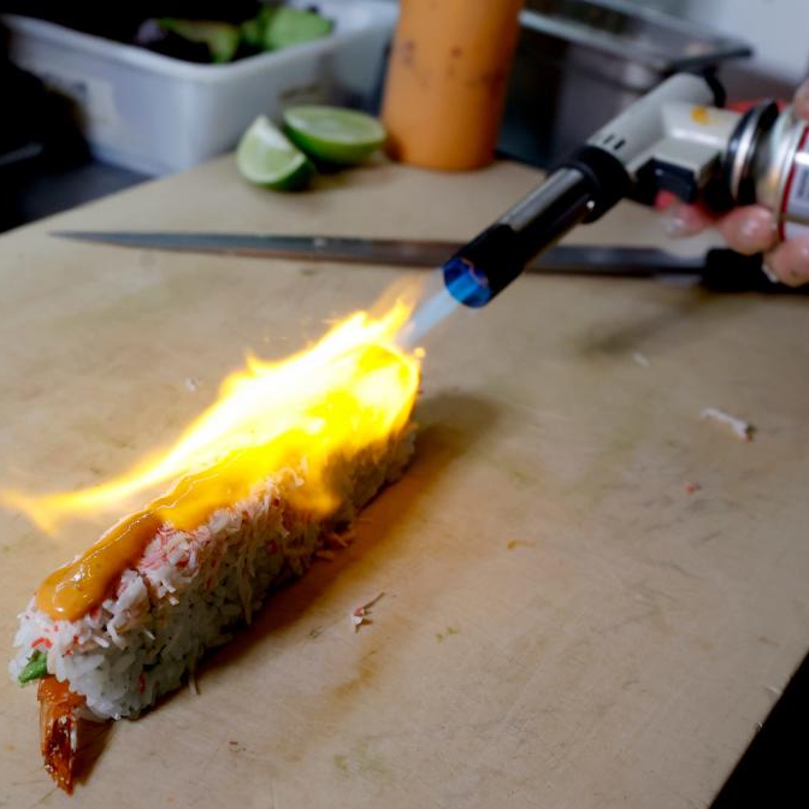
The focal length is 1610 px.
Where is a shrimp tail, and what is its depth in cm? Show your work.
Position in the image: (59, 730)
Opposite edges: (54, 678), (64, 790)
Size in pixels = sqrt((64 - 54)^2 + (790 - 678)^2) = 112 px
Actual size ≈ 3.2 cm
Depth = focal length * actual size / size in pixels = 1610 * 3.2 / 112 = 46.0 cm
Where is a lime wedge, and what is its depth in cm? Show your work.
Position in the image: (334, 133)
Opposite edges: (284, 122), (383, 142)
Size in pixels = sqrt((383 - 284)^2 + (142 - 122)^2) = 101 px
Actual size ≈ 5.0 cm
Depth = focal length * actual size / size in pixels = 1610 * 5.0 / 101 = 79.7 cm
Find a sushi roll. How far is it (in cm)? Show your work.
Position in the image: (204, 557)
Opposite edges: (41, 698), (417, 373)
Size in pixels = sqrt((417 - 41)^2 + (698 - 373)^2) = 497 px
Actual size ≈ 15.0 cm
Depth = focal length * actual size / size in pixels = 1610 * 15.0 / 497 = 48.6 cm
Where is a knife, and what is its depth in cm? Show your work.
Position in the image: (433, 255)
Opposite edges: (58, 236), (761, 270)
Size in pixels = sqrt((761 - 58)^2 + (270 - 236)^2) = 704 px
Actual size ≈ 31.9 cm
Depth = focal length * actual size / size in pixels = 1610 * 31.9 / 704 = 73.0 cm
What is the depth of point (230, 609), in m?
0.500
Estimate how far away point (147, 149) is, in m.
0.821
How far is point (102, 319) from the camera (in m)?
0.643
